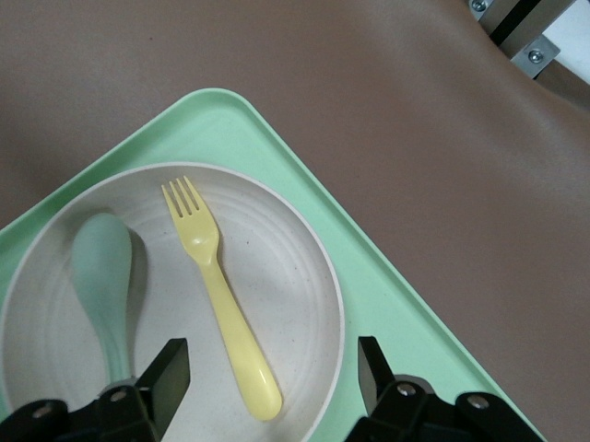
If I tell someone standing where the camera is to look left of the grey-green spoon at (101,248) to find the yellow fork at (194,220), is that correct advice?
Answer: No.
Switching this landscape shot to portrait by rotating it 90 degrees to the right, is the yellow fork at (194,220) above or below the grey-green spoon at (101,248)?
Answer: Below.
